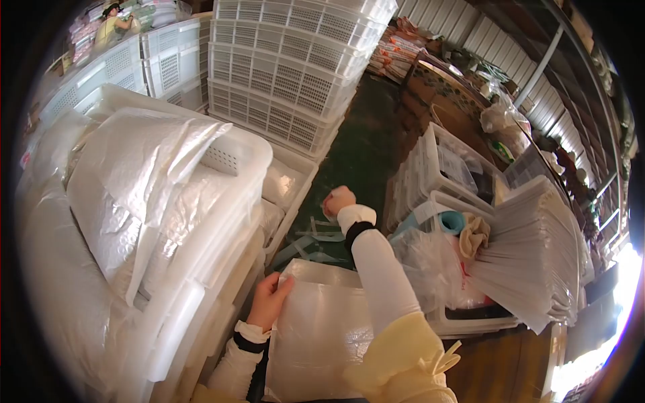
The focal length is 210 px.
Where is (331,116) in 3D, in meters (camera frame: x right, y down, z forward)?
(0.007, -0.313, 0.677)

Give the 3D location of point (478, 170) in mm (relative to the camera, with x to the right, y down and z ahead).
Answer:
(662, -158, 737)

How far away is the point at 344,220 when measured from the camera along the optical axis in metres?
0.403

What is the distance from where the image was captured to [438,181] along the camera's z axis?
64.5cm

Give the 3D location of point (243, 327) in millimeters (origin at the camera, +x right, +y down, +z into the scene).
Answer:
(-144, 203, 280)

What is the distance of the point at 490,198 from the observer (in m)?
0.704

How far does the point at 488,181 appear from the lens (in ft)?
2.398

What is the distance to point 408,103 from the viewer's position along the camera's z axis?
1699 millimetres

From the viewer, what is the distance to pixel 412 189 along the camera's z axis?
816 mm

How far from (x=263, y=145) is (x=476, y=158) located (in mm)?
1004

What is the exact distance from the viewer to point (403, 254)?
42.7cm

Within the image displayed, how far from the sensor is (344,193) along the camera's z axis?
1.533ft

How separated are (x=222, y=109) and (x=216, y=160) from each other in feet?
2.414

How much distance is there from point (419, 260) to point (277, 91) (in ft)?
2.265

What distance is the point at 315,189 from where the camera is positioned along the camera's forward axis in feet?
3.888

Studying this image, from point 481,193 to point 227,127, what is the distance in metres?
0.938
